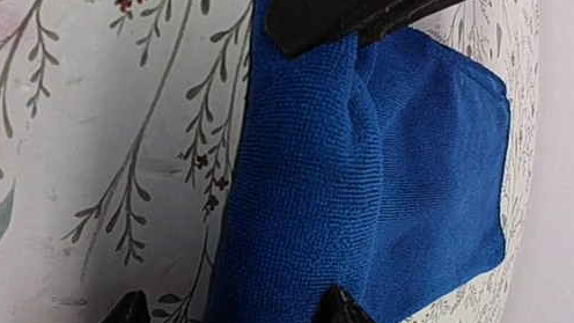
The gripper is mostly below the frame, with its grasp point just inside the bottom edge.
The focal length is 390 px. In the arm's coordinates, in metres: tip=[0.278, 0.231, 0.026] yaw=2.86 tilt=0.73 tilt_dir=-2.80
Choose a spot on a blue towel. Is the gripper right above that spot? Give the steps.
Blue towel: pixel (365, 190)
Spot straight below the gripper: (234, 308)
Gap right in the image ≈ 0.027 m
Gap up in the image ≈ 0.031 m
Image right, in the arm's axes = (cos(yaw), sin(yaw)) = (cos(2.86), sin(2.86)) = (-0.961, 0.278)
Image up, in the arm's axes = (-sin(yaw), cos(yaw)) = (-0.278, -0.961)
Move = gap right · image right + gap up · image up = 0.027 · (-0.961, 0.278) + 0.031 · (-0.278, -0.961) = (-0.035, -0.022) m
Goal = tip + move = (0.278, 0.231) + (-0.035, -0.022) = (0.243, 0.209) m
Distance to move = √((-0.035)² + (-0.022)²) = 0.041 m
Lined up (within 0.02 m)? 0.041 ≥ 0.02, so no
